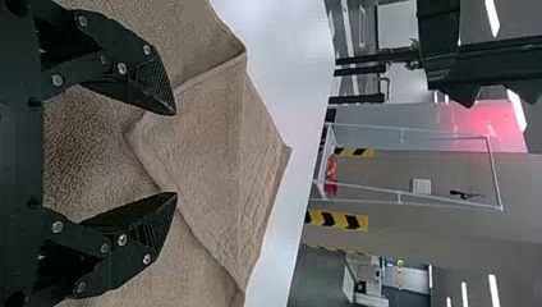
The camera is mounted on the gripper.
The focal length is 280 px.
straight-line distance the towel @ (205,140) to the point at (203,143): 0.5 centimetres.
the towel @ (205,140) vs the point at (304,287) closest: The towel @ (205,140).
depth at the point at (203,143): 27.6 centimetres.
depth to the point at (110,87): 14.8 centimetres.
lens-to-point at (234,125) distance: 31.8 centimetres.
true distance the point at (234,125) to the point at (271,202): 15.4 centimetres.
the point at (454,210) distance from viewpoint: 190.5 centimetres.
